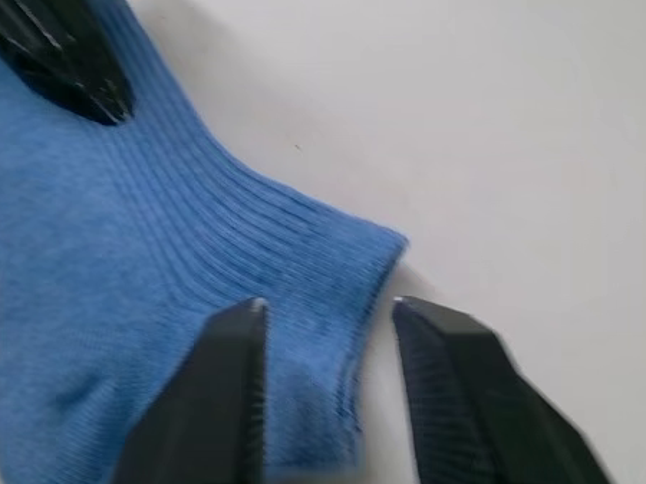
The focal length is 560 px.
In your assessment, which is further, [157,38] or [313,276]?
[157,38]

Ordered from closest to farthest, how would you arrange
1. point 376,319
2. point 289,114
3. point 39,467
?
point 39,467
point 376,319
point 289,114

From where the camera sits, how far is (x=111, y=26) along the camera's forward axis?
194 mm

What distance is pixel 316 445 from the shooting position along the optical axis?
114mm

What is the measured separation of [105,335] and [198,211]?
43 millimetres

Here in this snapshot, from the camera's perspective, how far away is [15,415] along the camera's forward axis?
4.76 inches

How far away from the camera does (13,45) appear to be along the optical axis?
17.4cm

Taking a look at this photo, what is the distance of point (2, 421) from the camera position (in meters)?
0.12

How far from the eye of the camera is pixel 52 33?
0.17 meters

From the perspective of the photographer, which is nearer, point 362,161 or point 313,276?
point 313,276

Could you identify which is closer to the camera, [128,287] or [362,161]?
[128,287]

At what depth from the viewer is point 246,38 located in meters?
0.22

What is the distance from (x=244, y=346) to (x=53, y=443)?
0.07 metres

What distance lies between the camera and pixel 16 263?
148 mm

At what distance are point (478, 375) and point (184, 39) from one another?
0.638ft

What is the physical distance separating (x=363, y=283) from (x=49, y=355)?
77 mm

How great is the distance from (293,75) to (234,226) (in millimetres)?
81

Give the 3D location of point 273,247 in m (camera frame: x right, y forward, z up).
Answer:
(-0.013, 0.146, -0.002)

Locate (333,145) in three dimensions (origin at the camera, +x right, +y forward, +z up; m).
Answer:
(0.003, 0.186, 0.031)

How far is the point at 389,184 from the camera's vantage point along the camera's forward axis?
0.17 m

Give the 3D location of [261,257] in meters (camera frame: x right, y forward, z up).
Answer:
(-0.016, 0.145, -0.004)

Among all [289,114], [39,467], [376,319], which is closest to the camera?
[39,467]

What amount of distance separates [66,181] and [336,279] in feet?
0.29
